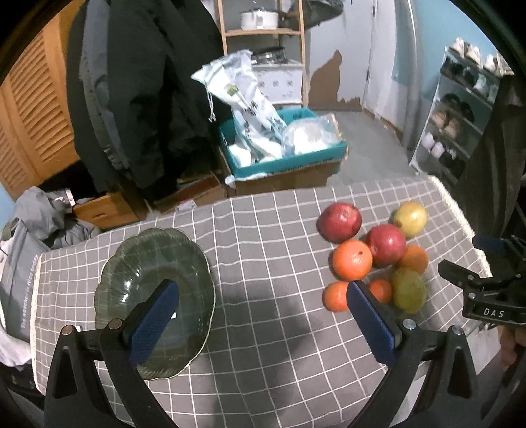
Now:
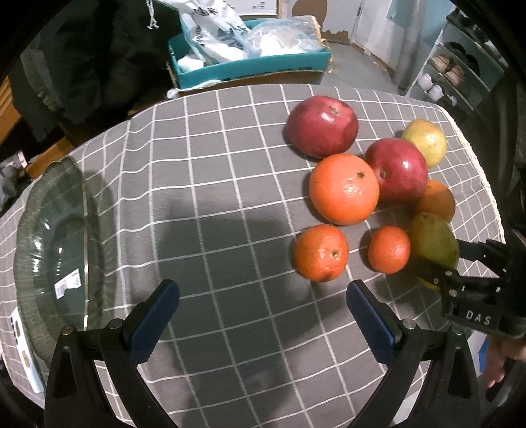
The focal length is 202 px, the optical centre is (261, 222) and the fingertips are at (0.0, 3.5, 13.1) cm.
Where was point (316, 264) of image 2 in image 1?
[336, 301]
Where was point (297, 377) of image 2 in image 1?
[326, 368]
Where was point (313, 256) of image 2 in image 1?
[335, 297]
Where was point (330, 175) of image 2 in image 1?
[343, 253]
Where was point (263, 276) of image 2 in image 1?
[307, 310]
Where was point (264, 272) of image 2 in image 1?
[308, 308]
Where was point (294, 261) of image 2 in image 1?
[324, 302]
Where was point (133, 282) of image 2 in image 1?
[232, 313]
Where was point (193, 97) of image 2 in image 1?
[257, 197]
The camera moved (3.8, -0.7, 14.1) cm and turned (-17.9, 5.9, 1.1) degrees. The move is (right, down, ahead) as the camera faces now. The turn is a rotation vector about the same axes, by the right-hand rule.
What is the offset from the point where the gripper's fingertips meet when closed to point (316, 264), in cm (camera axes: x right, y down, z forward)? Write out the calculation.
Match in image 1: (336, 301)
Lens distortion: too large to triangulate
Depth ~ 14.0 cm
Right of the camera = (x - centre x) * depth / focal length = (316 - 261) * 14.0 / 202 = 3.8 cm
Down from the camera = (y - centre y) * depth / focal length = (264 - 222) * 14.0 / 202 = 2.9 cm
From the fingertips = (right, down, depth) - fingertips = (3.8, 2.9, 14.0) - (0.0, 3.5, 13.1) = (3.8, -0.6, 0.9) cm
Is that point where the fingertips would close? maybe
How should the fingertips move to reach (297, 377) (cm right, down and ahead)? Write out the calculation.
Match in image 1: (326, 368)
Lens distortion: too large to triangulate
Depth ~ 13.2 cm
Right of the camera ~ 3.0 cm
Down from the camera ~ 13.1 cm
From the fingertips = (right, down, depth) - fingertips = (3.0, 13.1, 13.2) - (0.0, 3.5, 13.1) = (3.0, 9.6, 0.1) cm
Is that point where the fingertips would close? no
